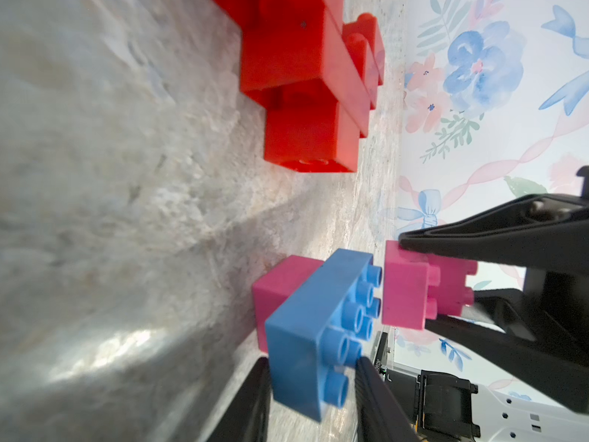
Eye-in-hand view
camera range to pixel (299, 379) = 7.5 cm.
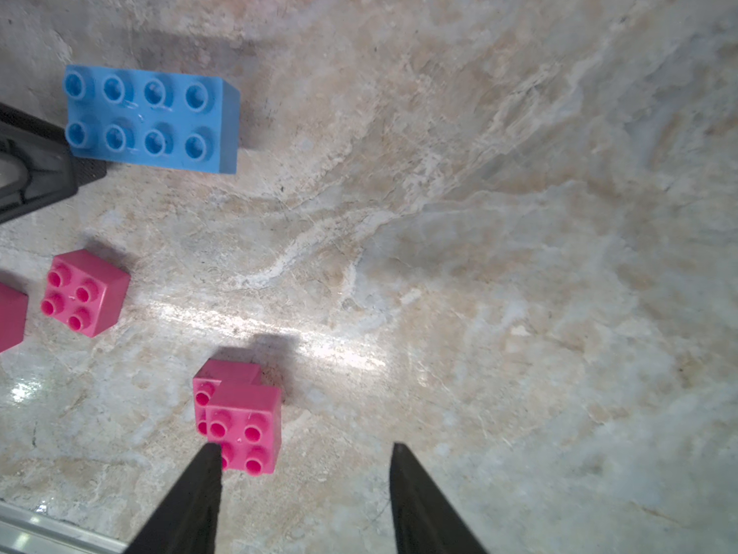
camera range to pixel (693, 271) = 17.3 cm.
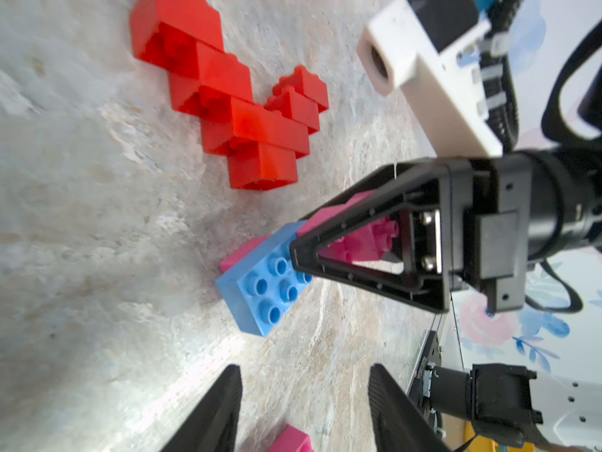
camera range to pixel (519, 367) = 33.0 cm.
